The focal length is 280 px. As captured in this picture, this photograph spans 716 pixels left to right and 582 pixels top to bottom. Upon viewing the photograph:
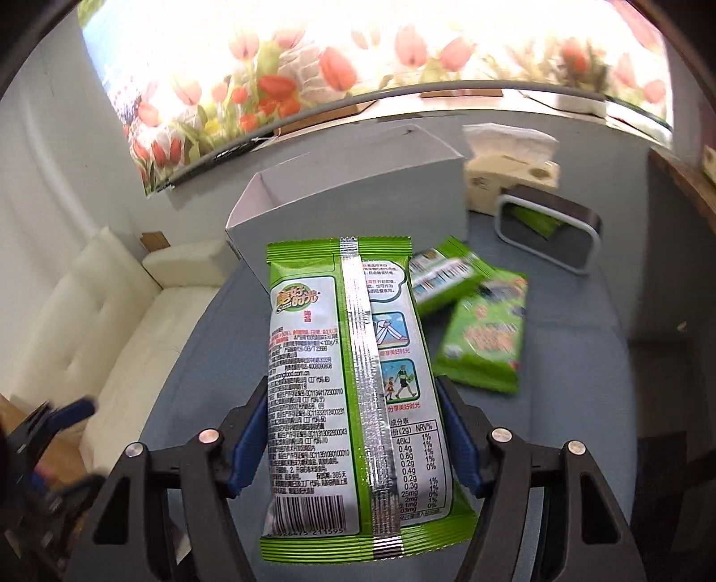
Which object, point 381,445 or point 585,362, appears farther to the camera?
point 585,362

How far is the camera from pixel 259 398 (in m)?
0.10

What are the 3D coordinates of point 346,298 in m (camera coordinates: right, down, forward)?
(-0.003, -0.004, 0.117)

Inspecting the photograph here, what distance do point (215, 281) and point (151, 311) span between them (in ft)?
1.43

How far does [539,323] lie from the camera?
0.23m

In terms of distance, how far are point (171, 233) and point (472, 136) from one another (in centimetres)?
115.5

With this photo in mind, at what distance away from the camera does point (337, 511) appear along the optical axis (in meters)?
0.07

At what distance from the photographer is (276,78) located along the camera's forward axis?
0.39 meters

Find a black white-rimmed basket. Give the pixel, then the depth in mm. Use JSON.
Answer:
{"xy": [550, 233], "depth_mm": 267}

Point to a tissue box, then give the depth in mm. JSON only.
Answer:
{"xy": [510, 170], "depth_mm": 288}

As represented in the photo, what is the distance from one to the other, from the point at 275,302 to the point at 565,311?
28.1 cm

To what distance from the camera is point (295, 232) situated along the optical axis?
306 millimetres

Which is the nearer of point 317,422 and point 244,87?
point 317,422

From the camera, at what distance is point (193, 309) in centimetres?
89.7

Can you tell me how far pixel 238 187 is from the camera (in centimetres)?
68.8

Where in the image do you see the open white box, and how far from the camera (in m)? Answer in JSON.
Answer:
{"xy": [358, 197], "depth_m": 0.282}

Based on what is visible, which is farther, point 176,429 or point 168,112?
point 168,112

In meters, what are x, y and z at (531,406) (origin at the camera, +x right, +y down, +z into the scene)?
(0.152, 0.083, 0.188)

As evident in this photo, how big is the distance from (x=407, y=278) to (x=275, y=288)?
0.06m

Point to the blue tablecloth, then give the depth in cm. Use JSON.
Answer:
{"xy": [573, 358], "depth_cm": 19.6}

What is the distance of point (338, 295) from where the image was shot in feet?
0.39
